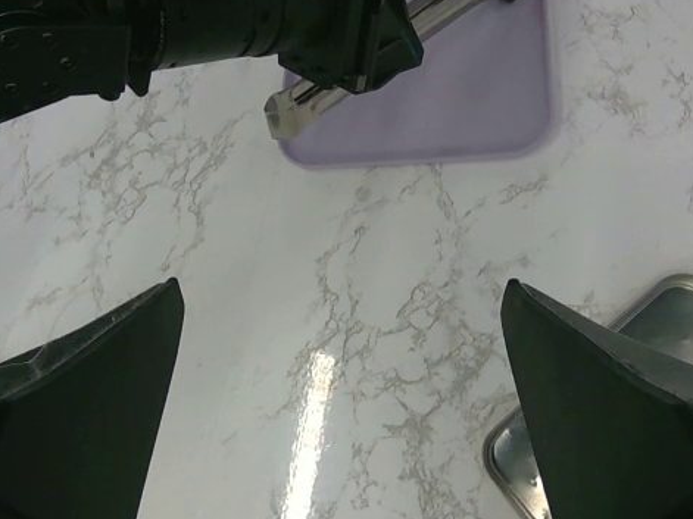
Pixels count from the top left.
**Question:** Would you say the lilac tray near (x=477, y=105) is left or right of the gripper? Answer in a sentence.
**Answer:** The answer is right.

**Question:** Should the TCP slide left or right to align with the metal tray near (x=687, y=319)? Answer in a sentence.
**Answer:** It's right for the metal tray near (x=687, y=319).

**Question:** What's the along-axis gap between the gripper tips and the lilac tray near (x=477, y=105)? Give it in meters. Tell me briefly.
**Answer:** Still 0.280 m.

